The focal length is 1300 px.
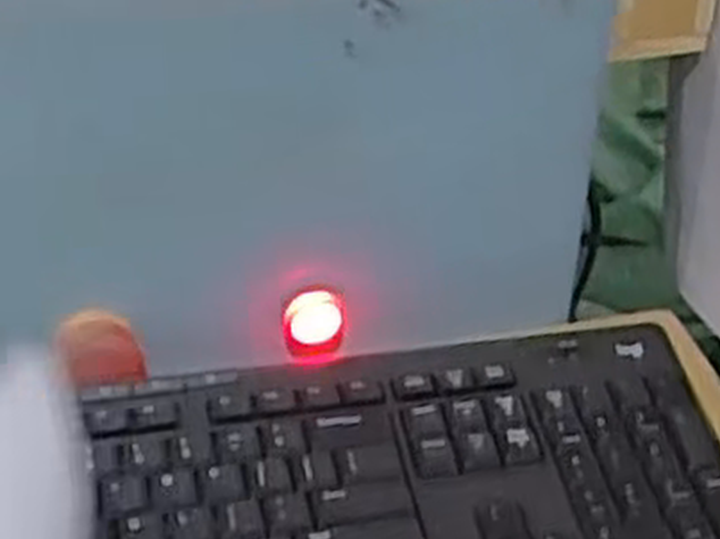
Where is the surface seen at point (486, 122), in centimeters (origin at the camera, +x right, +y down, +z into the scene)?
(5.9, -6.8, 59.8)

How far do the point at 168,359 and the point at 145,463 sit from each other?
0.273 feet

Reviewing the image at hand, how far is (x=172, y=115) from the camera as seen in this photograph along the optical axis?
563 mm

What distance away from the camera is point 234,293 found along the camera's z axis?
61.6cm

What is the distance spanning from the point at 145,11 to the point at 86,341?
14.4cm

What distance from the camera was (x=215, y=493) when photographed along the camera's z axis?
1.768 feet

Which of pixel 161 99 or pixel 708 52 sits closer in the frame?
pixel 161 99

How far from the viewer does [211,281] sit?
2.010 ft

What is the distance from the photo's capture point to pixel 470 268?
64.5cm

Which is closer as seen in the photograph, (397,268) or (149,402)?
(149,402)

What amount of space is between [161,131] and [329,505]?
0.173 metres

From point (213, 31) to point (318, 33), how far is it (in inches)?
1.71

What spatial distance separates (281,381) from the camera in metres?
0.584

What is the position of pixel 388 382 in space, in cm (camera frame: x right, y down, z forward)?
(1.3, 5.1, 58.9)

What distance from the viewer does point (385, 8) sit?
553mm

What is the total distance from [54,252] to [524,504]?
0.756ft

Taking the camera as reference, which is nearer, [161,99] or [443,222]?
[161,99]

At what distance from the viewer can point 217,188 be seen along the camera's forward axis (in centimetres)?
59.0

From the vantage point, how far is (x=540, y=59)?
0.586 metres

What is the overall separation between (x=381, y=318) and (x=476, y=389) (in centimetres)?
7.3

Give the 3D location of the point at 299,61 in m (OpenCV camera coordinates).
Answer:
(-0.025, -0.088, 0.559)
